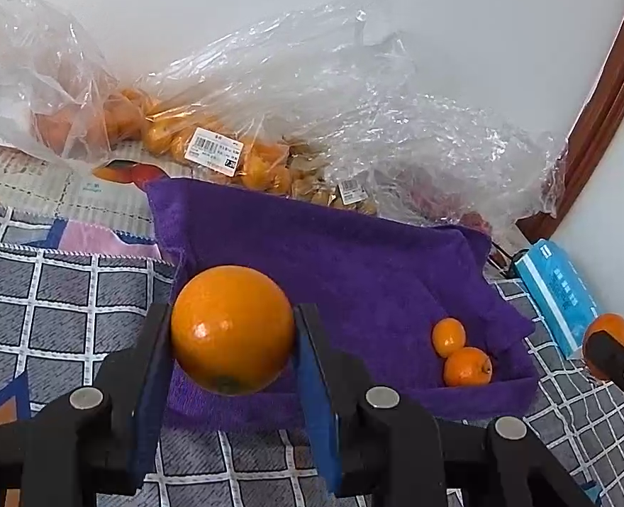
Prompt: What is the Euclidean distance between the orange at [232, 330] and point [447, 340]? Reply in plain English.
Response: It's about 0.311 m.

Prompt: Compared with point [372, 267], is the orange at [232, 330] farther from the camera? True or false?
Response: False

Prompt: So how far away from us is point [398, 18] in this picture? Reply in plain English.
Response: About 0.485 m from the camera.

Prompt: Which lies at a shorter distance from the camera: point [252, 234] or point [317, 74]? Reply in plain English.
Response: Point [252, 234], it seems.

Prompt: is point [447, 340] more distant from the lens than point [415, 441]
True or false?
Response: True

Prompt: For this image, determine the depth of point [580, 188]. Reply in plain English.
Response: Somewhere near 0.705 m.

